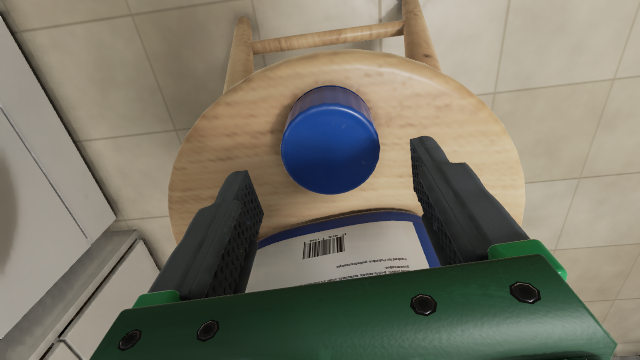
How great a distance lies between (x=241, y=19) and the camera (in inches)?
21.62

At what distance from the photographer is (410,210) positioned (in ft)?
0.798

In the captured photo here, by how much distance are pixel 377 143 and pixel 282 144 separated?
5.3cm

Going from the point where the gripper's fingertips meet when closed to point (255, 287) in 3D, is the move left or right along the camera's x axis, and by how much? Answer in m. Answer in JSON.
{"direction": "left", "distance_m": 0.048}

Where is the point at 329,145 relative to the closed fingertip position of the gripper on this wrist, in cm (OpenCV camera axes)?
(0.0, -1.9, 1.7)

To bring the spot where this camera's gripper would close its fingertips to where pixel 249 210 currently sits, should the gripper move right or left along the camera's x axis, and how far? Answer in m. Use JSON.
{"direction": "left", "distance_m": 0.038}

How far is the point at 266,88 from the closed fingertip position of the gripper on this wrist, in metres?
0.081

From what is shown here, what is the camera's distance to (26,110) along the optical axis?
0.596m

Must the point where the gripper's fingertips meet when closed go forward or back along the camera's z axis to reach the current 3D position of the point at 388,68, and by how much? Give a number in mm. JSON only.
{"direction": "forward", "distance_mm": 34}

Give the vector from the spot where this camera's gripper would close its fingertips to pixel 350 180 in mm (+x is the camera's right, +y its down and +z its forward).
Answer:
(12, 1, 29)

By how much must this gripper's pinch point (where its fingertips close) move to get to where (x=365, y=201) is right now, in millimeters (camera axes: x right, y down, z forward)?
(30, 17, 87)

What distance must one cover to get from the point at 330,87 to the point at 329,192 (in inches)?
2.54

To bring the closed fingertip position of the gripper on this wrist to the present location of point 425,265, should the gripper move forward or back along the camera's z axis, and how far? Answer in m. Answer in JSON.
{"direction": "forward", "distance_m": 0.033}

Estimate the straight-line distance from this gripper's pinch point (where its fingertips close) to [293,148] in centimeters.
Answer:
3.3

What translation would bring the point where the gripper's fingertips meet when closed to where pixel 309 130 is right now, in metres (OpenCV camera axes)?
(-0.011, -0.026, 0.013)

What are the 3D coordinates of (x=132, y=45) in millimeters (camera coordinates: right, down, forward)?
(-367, -264, 603)

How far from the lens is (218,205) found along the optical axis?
12.5 centimetres

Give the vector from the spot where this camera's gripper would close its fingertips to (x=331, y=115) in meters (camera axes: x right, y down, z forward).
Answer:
(0.000, -0.033, 0.009)

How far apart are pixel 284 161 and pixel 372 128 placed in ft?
0.172

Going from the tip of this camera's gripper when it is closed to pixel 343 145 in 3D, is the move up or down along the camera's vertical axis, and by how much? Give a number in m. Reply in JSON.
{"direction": "up", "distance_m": 0.019}
